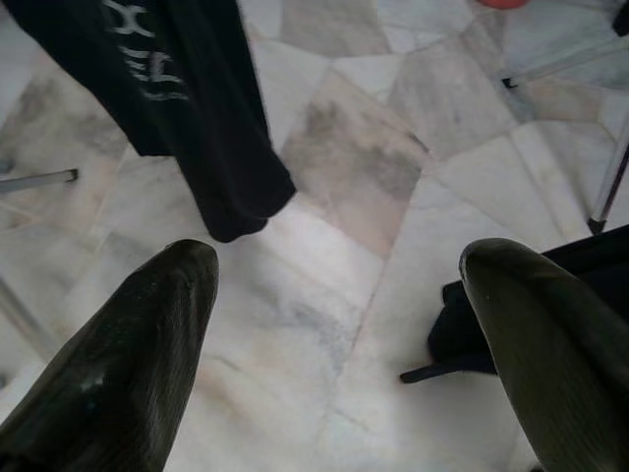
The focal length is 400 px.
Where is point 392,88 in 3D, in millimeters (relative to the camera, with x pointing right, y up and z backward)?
(175, 351, -986)

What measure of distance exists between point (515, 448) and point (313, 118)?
782 mm

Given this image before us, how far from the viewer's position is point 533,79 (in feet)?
3.288

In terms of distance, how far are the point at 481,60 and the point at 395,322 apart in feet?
2.345

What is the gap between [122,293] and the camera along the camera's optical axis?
0.070 metres

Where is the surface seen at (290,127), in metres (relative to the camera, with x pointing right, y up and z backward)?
(-0.072, 0.245, -0.937)

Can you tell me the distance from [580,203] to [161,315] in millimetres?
1011

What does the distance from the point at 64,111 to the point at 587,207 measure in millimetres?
1218

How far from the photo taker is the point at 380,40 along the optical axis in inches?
41.18

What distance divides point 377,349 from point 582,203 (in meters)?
0.561

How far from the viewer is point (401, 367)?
0.740m

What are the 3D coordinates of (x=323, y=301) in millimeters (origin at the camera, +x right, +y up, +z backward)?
(5, -135, -784)

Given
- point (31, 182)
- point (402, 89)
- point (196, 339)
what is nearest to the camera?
point (196, 339)

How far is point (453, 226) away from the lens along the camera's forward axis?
851 millimetres

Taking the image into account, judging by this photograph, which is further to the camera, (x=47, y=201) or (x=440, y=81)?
(x=440, y=81)

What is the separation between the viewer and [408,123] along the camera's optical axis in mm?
948

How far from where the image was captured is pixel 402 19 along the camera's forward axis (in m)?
1.078

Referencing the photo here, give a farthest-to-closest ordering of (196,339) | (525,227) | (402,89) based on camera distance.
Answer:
(402,89)
(525,227)
(196,339)

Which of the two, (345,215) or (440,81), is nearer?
(345,215)

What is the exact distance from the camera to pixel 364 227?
2.776 ft

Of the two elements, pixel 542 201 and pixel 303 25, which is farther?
pixel 303 25

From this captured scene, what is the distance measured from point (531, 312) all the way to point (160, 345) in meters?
0.064

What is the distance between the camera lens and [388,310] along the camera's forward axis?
78.0 cm
